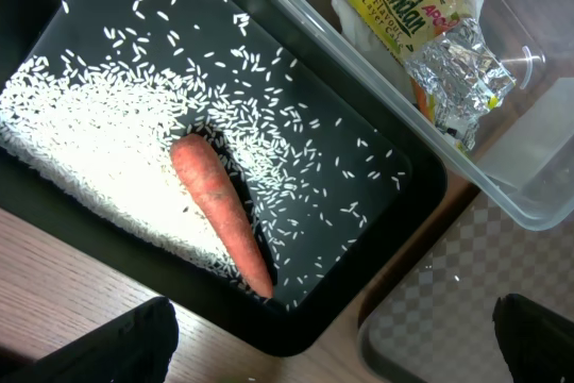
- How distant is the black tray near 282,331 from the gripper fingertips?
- 0.208 m
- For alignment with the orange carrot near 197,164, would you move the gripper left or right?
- left
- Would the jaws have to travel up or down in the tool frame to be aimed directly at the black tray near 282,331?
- down
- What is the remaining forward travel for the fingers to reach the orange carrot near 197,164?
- 0.133 m
